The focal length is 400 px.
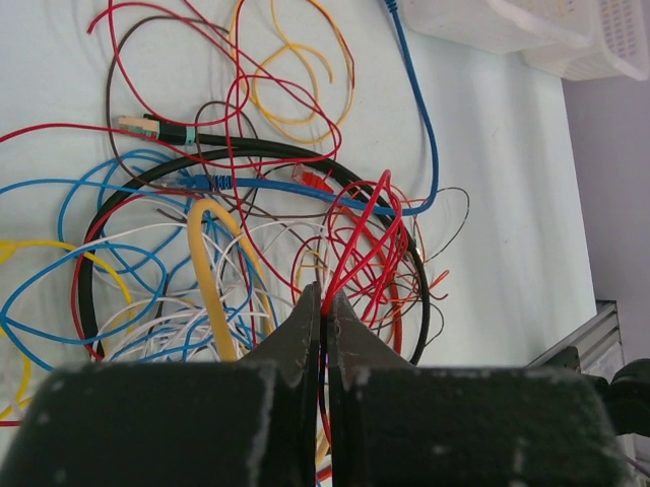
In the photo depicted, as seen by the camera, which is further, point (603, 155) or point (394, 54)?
point (603, 155)

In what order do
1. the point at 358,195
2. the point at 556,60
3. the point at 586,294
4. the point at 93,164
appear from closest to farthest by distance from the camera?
the point at 93,164 → the point at 358,195 → the point at 556,60 → the point at 586,294

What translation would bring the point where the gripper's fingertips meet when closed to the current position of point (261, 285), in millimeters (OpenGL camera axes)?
(-45, -10, -127)

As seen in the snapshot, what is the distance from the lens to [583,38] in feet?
1.435

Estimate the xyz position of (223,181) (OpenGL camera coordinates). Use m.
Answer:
(-0.067, 0.042, -0.254)

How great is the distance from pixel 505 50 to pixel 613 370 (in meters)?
0.577

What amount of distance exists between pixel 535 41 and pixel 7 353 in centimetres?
52.4

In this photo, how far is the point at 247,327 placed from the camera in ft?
0.874

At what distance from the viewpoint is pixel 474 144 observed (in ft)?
1.551

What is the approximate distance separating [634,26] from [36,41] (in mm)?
811

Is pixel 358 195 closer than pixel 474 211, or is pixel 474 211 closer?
pixel 358 195

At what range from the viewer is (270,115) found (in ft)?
0.973

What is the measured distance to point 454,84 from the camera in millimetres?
455

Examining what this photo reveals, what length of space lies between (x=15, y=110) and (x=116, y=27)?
0.077 meters

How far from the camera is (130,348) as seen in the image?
0.225 metres

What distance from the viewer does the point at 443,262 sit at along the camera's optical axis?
41.4 centimetres

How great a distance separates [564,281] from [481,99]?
30.8 centimetres

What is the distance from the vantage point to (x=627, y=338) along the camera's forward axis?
2.356 ft

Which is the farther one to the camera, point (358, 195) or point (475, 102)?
point (475, 102)

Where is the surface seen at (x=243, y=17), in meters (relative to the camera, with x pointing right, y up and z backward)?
(-0.063, 0.169, -0.290)

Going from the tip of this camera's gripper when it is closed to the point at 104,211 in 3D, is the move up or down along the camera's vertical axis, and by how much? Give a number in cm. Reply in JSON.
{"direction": "up", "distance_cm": 3.7}

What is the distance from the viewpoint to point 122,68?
0.742 feet

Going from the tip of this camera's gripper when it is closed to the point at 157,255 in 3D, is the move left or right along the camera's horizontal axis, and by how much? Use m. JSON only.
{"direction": "left", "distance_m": 0.102}

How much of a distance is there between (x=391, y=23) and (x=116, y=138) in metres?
0.296

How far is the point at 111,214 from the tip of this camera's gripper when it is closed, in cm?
14.2

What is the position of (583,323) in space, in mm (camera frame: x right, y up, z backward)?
(410, -123, -632)

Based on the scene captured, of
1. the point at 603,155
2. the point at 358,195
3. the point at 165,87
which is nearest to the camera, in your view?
the point at 165,87
